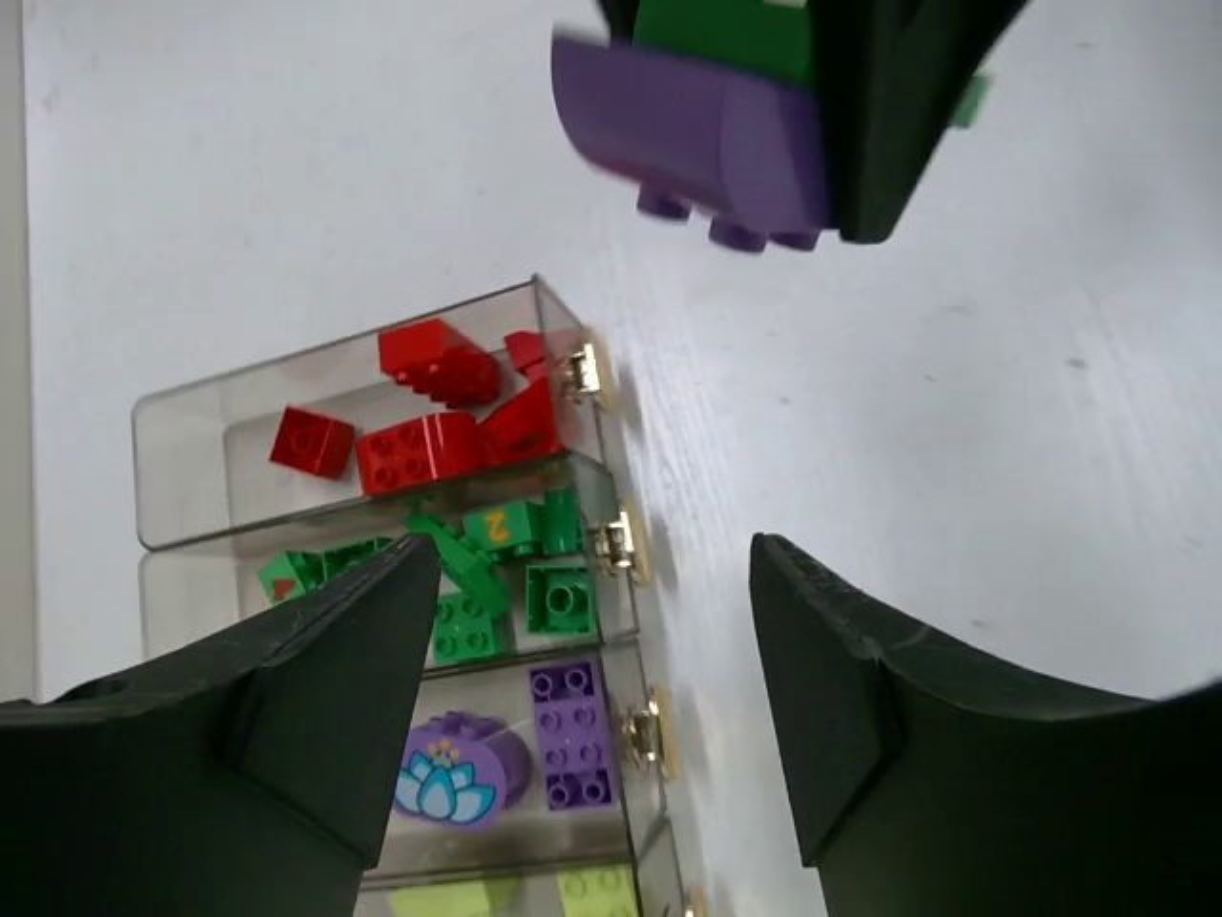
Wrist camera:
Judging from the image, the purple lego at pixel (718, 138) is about 4.1 centimeters long.
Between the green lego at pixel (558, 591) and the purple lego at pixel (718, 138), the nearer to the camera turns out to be the purple lego.
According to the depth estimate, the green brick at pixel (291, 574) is 36.5 centimeters from the camera.
